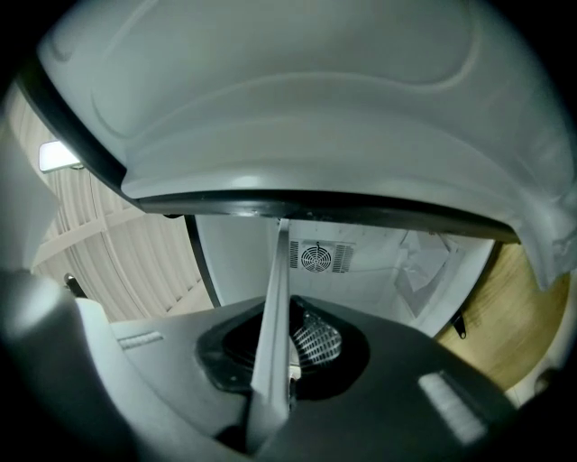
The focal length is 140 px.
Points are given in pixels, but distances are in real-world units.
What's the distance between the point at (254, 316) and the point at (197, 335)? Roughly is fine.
Just about 0.03 m.

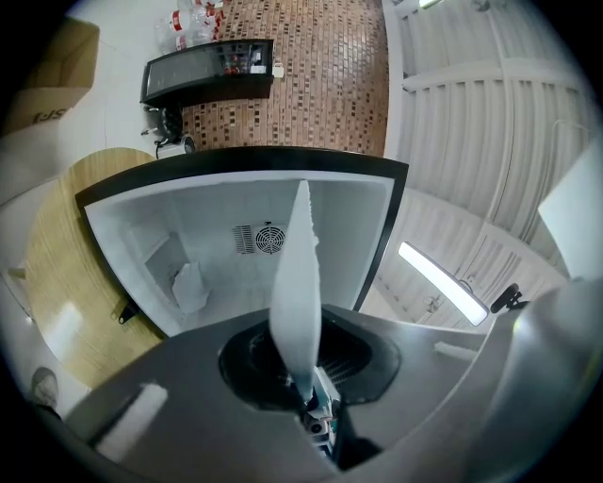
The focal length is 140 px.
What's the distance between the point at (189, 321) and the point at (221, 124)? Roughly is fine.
Just about 1.80 m.

